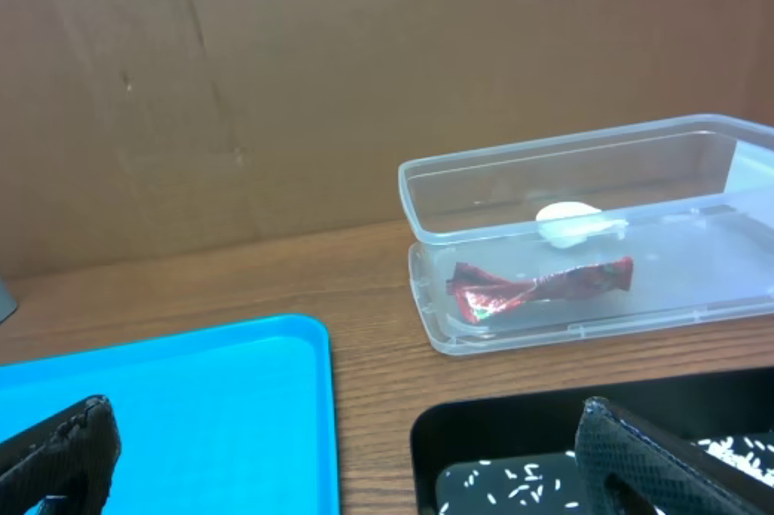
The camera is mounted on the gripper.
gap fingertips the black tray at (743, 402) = 11.2 inches
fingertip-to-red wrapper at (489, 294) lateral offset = 4.2 inches to the right
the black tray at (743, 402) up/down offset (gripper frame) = 4.7 inches down
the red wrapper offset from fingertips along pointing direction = 9.5 inches
